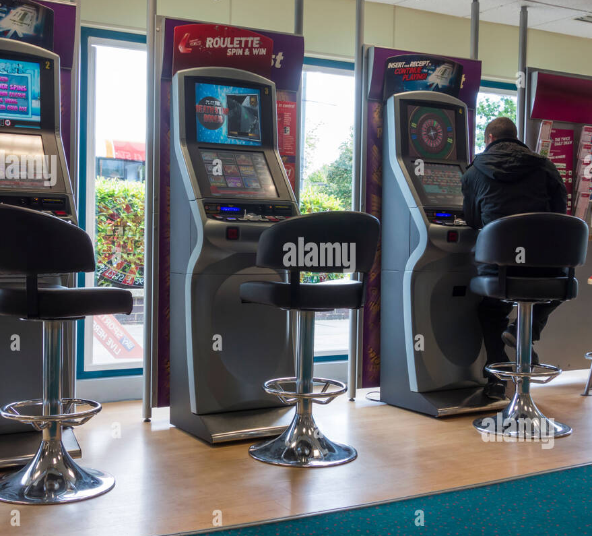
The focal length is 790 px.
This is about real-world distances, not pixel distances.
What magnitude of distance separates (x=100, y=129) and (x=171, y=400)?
6.21 ft

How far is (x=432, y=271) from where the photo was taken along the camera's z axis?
4.64 metres

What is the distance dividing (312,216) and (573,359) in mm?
3223

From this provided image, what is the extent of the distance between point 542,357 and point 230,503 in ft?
10.7

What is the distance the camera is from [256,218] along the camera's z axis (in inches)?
156

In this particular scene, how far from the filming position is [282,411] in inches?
166

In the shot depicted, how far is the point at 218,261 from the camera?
4.03 metres

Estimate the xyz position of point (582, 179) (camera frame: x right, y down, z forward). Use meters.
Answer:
(2.12, -0.65, 5.80)

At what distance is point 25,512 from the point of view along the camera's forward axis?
2.96 meters

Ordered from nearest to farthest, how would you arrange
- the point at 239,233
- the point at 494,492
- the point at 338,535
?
the point at 338,535 < the point at 494,492 < the point at 239,233

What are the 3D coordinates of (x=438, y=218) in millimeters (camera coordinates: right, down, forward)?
(839, -288, 4622)

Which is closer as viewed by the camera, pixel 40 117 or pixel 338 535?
pixel 338 535

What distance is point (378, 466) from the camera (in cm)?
357

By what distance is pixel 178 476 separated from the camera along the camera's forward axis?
11.2 ft

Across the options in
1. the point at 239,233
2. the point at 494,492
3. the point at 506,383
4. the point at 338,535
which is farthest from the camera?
the point at 506,383

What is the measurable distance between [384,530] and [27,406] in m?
1.73

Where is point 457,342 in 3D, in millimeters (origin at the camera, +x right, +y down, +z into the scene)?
(978, 452, 4741)

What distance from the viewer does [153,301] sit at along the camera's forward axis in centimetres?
450

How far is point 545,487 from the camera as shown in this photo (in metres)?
3.26

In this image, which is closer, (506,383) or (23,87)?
(23,87)

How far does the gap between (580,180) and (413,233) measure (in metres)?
1.84

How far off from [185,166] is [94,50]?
1.57 m

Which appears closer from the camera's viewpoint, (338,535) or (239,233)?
(338,535)
